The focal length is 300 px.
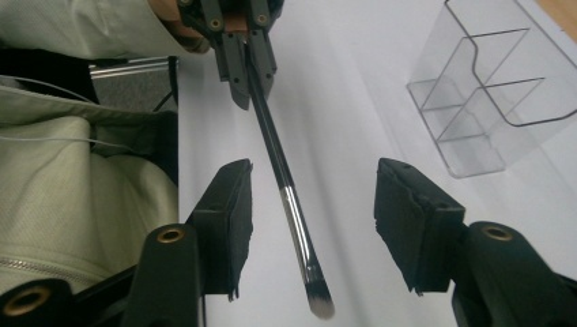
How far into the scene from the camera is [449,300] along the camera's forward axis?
9.26 inches

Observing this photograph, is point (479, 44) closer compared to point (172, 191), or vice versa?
point (479, 44)

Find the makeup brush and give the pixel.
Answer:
[290,198]

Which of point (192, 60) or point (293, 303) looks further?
point (192, 60)

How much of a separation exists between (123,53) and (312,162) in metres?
0.227

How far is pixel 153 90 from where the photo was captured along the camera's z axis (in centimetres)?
119.1

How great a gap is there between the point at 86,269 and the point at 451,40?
358 mm

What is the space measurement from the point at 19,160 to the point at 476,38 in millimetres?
403

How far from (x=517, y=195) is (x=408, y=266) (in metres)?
0.272

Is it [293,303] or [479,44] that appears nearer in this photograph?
[293,303]

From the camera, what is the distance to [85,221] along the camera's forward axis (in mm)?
247

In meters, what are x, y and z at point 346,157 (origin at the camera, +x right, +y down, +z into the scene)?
(0.059, -0.006, 0.298)

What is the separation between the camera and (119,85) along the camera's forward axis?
3.960 ft

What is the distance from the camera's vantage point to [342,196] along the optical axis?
27.8 centimetres

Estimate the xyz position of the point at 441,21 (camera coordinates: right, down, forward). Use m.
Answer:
(0.137, -0.127, 0.263)

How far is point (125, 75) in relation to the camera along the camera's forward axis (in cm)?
122.8

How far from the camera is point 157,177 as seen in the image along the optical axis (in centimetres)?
36.9

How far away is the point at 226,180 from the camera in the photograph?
8.4cm
